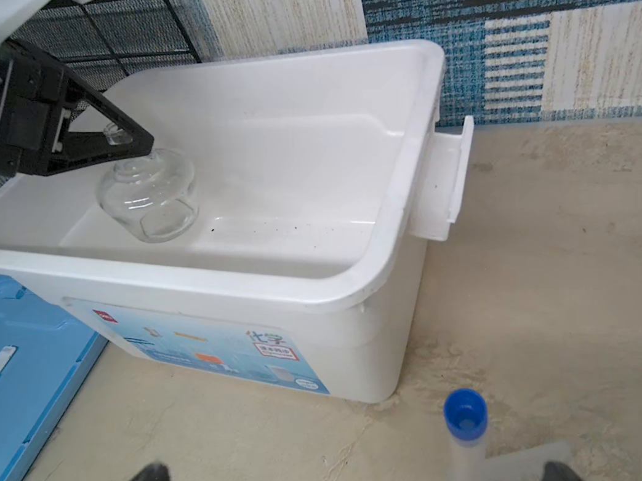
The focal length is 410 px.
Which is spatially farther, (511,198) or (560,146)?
(560,146)

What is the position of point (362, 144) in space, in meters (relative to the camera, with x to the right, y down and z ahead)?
(0.041, -0.083, 0.387)

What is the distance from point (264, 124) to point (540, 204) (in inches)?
11.22

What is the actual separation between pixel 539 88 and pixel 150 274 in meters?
0.487

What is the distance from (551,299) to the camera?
33.6 centimetres

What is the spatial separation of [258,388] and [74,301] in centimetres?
15.5

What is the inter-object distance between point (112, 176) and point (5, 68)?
0.359 feet

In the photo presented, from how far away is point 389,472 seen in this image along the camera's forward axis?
28.9cm

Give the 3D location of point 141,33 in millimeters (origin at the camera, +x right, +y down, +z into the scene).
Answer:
(-250, -274, 624)

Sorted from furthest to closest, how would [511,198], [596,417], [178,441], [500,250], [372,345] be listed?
[511,198]
[500,250]
[178,441]
[596,417]
[372,345]

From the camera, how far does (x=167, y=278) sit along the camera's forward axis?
22.4 centimetres

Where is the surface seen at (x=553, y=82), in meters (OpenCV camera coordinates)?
(0.282, -0.179, 0.487)

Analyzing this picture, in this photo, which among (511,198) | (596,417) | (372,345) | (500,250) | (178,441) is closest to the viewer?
(372,345)

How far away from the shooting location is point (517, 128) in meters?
0.493

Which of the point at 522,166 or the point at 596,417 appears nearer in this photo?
the point at 596,417

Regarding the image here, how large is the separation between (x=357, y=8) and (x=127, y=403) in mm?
475

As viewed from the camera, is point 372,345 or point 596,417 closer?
point 372,345

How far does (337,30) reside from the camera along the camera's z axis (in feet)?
1.762

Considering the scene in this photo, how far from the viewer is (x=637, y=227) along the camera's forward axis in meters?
0.355

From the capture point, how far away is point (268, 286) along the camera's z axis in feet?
0.652

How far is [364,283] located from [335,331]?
0.181 feet

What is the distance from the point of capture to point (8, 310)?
1.728 ft

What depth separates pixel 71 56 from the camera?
0.695 meters
